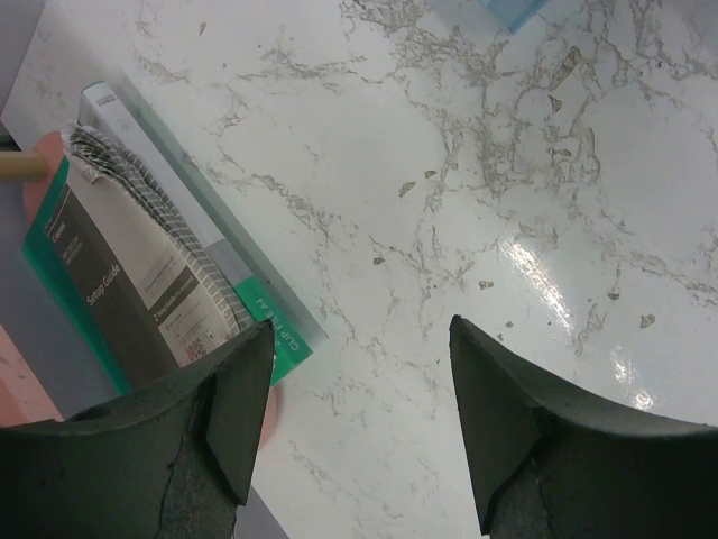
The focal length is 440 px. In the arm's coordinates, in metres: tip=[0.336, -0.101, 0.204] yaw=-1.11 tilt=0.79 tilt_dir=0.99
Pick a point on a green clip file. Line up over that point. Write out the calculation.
Green clip file: pixel (134, 270)
Going straight down, the gripper lands at: (482, 245)
Gap right in the image ~ -0.305 m
Gap up in the image ~ -0.036 m
Image right, in the arm's axes = (cos(yaw), sin(yaw)) = (cos(-1.11), sin(-1.11)) = (0.445, -0.896)
Image up, in the arm's axes = (-sin(yaw), cos(yaw)) = (0.896, 0.445)
Move = gap right * image right + gap up * image up = -0.305 * (0.445, -0.896) + (-0.036) * (0.896, 0.445) = (-0.168, 0.257) m
Target = tip + move = (0.336, -0.101) + (-0.168, 0.257) = (0.168, 0.156) m
Length of the move = sqrt((-0.168)**2 + 0.257**2) = 0.307 m
Lined up before the move (within 0.02 m)? 0.307 >= 0.02, so no
